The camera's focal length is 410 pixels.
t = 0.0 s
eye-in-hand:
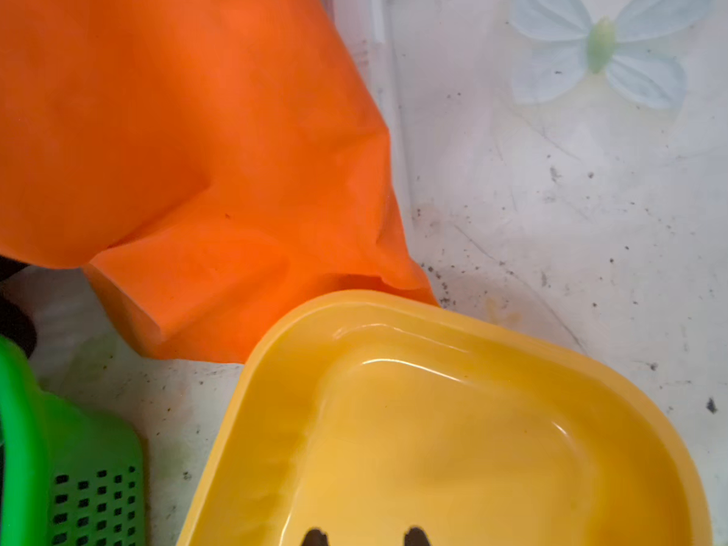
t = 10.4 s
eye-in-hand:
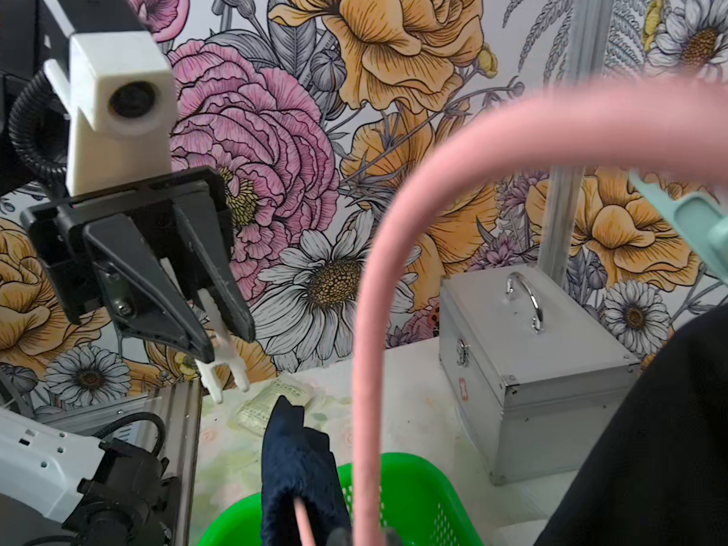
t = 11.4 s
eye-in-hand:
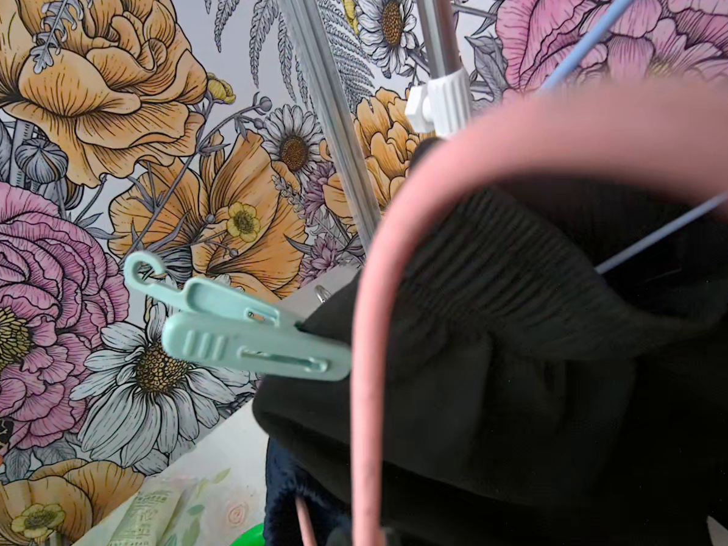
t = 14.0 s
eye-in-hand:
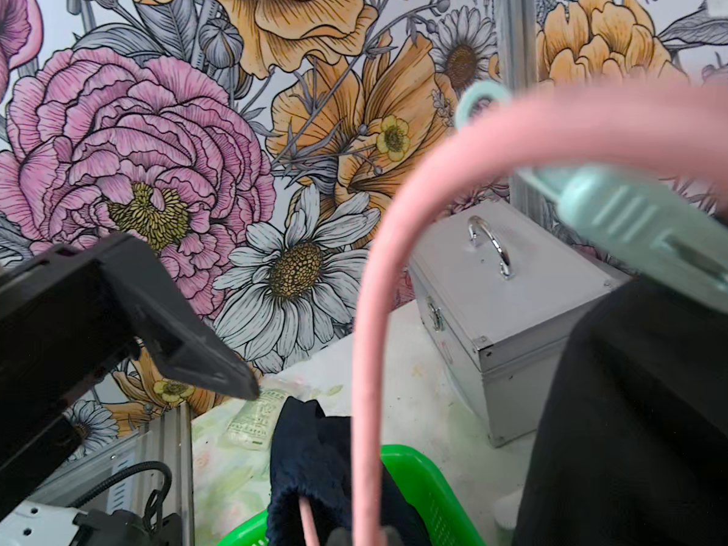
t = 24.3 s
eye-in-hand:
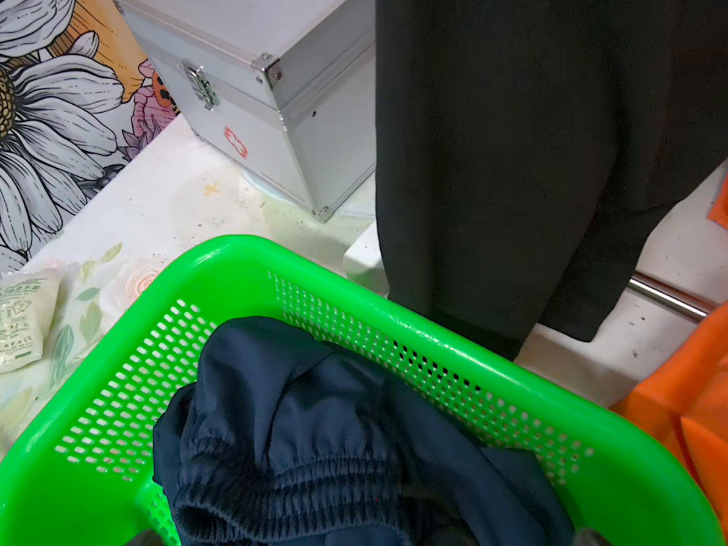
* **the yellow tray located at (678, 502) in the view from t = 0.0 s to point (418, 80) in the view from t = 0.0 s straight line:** 9.1 in.
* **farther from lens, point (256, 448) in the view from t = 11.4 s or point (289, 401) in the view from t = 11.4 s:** Point (256, 448) in the view from t = 11.4 s.
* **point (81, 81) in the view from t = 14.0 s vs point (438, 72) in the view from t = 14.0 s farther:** Point (438, 72) in the view from t = 14.0 s.
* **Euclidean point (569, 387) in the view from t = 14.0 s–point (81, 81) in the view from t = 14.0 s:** 23.5 in.
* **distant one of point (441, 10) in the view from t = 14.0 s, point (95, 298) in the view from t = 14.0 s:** Point (441, 10) in the view from t = 14.0 s.
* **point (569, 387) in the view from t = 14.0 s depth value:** 4.6 in.
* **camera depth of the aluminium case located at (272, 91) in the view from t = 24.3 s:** 12.9 in.
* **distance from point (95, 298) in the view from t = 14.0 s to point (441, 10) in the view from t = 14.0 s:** 24.0 in.
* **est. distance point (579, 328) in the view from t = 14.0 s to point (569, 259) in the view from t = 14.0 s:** 15.0 in.
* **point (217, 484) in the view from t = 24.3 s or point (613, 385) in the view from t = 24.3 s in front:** Point (217, 484) in the view from t = 24.3 s.
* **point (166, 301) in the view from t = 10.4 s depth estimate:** 7.5 in.
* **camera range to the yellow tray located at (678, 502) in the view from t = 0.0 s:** 4.7 in.
